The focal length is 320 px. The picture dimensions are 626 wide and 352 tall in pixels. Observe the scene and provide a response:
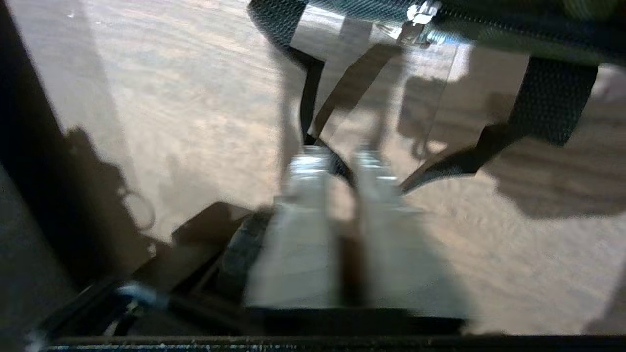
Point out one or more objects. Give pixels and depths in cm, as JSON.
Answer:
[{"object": "strap", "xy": [313, 98], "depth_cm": 33.9}]

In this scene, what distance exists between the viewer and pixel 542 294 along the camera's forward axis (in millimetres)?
352

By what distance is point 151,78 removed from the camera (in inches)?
16.46

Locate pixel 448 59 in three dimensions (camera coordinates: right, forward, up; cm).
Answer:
(11.4, 26.9, 10.2)

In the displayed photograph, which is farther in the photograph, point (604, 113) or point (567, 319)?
point (567, 319)

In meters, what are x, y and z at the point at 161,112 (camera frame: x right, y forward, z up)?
(-0.218, 0.444, 0.093)

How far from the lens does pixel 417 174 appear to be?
0.336m

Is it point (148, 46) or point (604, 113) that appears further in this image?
point (148, 46)

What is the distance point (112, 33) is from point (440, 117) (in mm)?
415

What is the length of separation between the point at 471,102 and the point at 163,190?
0.488 metres

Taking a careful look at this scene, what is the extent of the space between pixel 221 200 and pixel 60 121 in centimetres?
34.6

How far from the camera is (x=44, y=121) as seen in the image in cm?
55.1

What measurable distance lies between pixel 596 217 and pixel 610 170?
0.163 feet

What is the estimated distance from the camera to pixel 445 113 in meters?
0.293

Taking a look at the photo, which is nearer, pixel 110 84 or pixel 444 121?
pixel 444 121

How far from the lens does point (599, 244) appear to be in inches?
11.77

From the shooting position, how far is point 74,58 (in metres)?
0.458

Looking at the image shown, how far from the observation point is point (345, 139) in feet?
1.145
